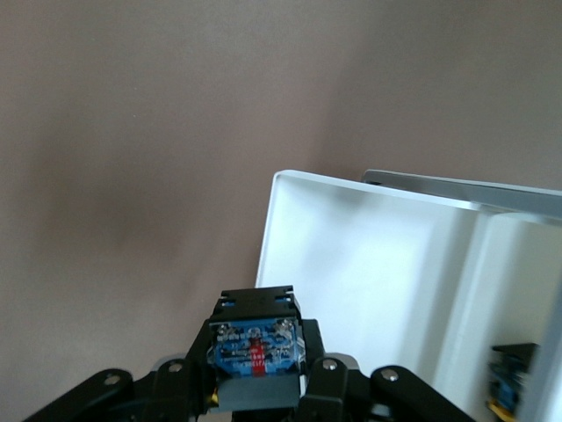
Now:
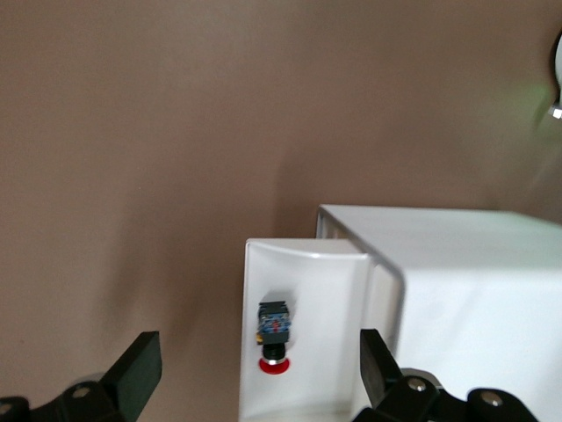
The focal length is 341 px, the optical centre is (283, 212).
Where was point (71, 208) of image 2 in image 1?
[39, 132]
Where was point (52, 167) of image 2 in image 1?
[19, 72]
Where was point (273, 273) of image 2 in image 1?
[310, 230]
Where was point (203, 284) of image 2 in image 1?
[201, 260]
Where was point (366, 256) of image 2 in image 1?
[473, 205]
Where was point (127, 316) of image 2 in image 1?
[95, 292]
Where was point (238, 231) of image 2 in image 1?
[256, 193]
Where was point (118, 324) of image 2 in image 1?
[82, 302]
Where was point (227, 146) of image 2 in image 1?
[256, 74]
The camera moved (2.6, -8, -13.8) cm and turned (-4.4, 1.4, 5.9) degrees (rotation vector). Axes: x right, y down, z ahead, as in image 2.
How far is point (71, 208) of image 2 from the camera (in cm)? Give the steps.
Match in image 1: (39, 132)
Lens distortion: small
With the camera's turn undone = (39, 132) rotated by (4.4, -1.4, -5.9) degrees = (13, 129)
Shift in y = 129 - 208 = -79 px
Pixels from centre = 129 - 212 = -83 px
Depth = (focal length × move down - pixels from centre × move ahead) / shift = (341 × (-8) - (-83) × (-13.8)) / (-79) = (-2728 - 1145.4) / (-79) = -3873.4 / (-79) = 49.0 cm
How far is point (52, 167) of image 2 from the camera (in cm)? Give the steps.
Match in image 1: (19, 72)
Lens distortion: small
With the camera's turn undone = (19, 72) rotated by (4.4, -1.4, -5.9) degrees = (-19, 67)
Shift in y = 67 - 167 = -100 px
Pixels from centre = 67 - 212 = -145 px
Depth = (focal length × move down - pixels from centre × move ahead) / shift = (341 × (-8) - (-145) × (-13.8)) / (-100) = (-2728 - 2001) / (-100) = -4729 / (-100) = 47.3 cm
